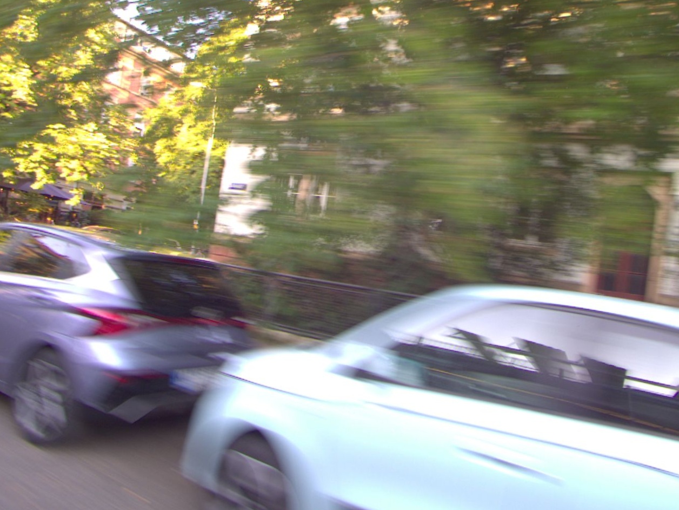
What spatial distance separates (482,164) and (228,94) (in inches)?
63.2

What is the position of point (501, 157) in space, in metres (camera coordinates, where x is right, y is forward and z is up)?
(0.85, 2.77, 0.50)

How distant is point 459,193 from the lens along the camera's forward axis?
98.0 inches

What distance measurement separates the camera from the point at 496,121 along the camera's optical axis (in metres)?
2.89

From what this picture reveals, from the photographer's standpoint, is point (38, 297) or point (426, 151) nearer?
point (426, 151)

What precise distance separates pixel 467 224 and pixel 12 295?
3415mm

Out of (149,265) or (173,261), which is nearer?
(149,265)

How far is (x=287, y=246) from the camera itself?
10.4 feet

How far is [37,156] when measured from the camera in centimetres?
492

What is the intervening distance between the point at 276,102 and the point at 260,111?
5.7 inches

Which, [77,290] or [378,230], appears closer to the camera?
[378,230]

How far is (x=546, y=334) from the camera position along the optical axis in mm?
2174

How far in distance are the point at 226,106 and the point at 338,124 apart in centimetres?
102

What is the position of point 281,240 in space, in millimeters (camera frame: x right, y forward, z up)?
(-338, 3152, 84)

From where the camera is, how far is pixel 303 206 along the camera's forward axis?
3.26m

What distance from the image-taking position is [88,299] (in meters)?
3.76

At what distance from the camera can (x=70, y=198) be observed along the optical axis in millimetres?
34637

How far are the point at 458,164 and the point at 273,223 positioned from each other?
1.11m

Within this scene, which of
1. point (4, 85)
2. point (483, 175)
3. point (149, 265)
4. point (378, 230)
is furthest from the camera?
point (4, 85)

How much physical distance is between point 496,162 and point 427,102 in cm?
53

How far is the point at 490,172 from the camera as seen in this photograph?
8.46 feet

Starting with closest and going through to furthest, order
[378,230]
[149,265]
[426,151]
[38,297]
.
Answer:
[426,151]
[378,230]
[149,265]
[38,297]

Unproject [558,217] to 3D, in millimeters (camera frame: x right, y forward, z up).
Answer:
(3371, 8068, 550)
